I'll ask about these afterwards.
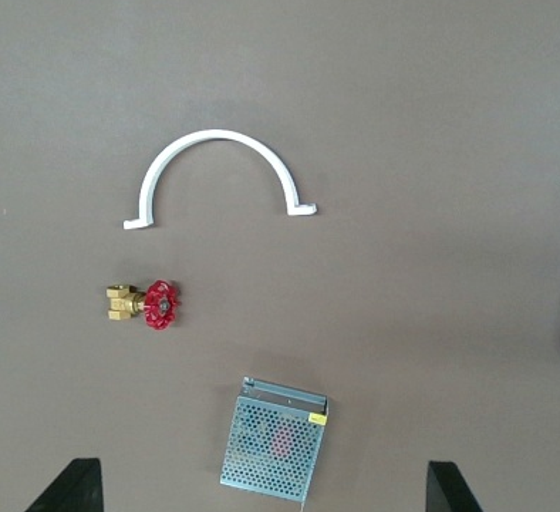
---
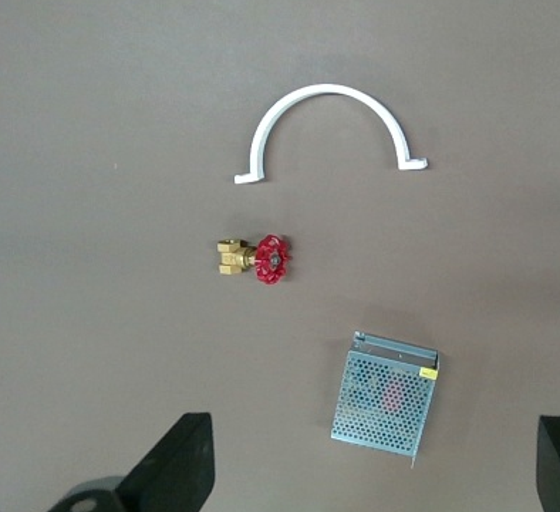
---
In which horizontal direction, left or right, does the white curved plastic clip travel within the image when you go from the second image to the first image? left
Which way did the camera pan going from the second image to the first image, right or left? right
